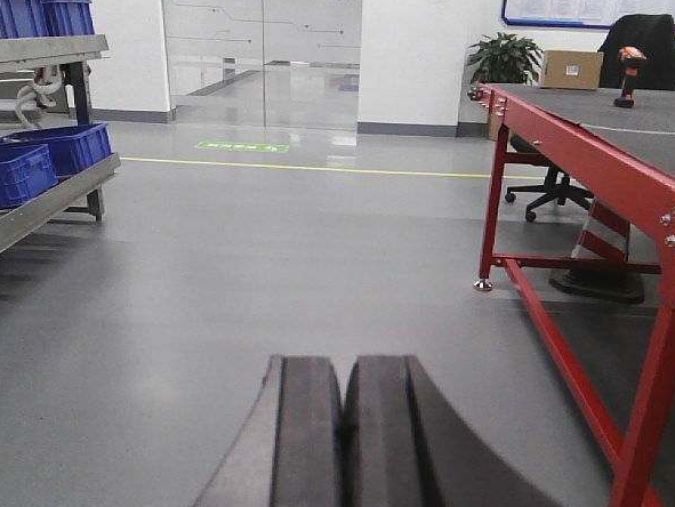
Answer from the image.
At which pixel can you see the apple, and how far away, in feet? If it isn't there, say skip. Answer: skip
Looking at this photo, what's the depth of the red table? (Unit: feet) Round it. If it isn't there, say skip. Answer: 5ft
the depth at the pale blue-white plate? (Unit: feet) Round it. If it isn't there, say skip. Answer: skip
